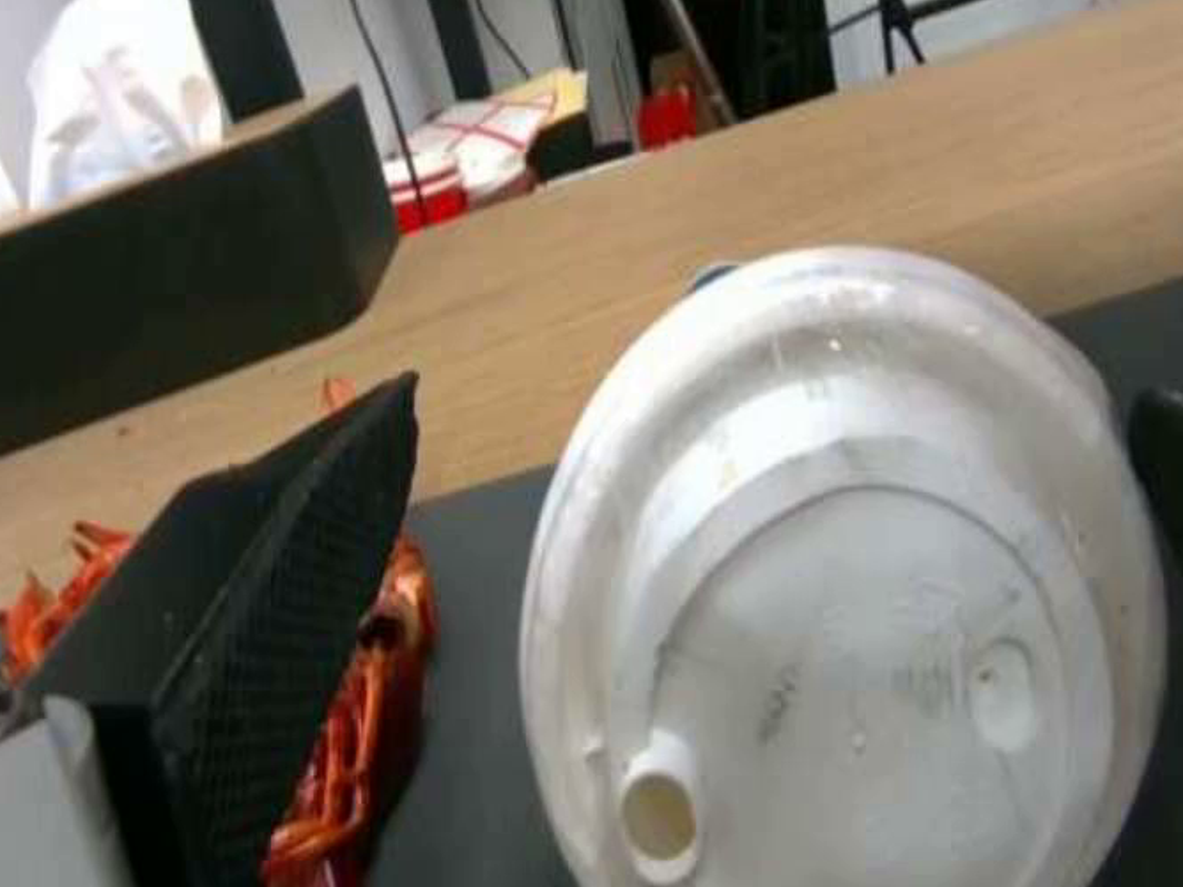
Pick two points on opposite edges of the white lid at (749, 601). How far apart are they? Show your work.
True span ≈ 8.7 cm
Endpoints: (523, 601), (1164, 601)
Span in pixels = 1164 - 523 = 641 px
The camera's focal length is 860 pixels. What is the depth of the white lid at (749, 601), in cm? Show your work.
Distance = focal length * true span / span in pixels = 860 * 8.7 / 641 = 11.7 cm
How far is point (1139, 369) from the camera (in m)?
0.23
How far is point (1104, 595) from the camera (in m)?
0.11
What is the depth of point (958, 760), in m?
0.11
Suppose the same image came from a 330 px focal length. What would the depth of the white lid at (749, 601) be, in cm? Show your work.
Distance = focal length * true span / span in pixels = 330 * 8.7 / 641 = 4.5 cm
